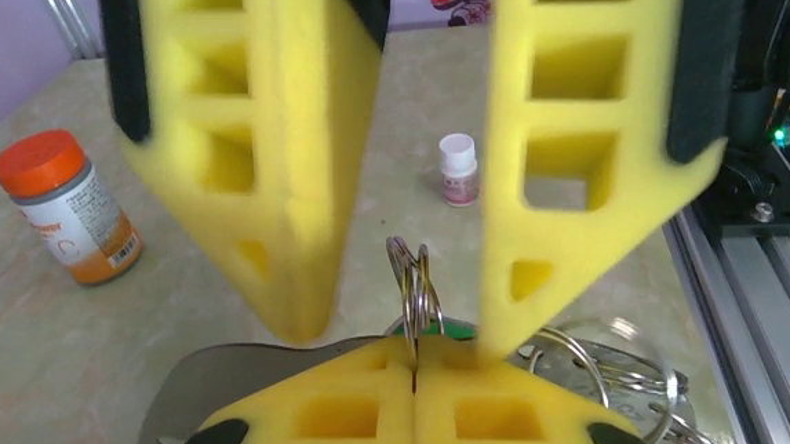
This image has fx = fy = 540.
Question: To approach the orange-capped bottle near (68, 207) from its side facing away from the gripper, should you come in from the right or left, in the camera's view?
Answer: left

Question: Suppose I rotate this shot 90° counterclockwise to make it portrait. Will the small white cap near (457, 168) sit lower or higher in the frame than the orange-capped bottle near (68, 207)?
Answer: higher

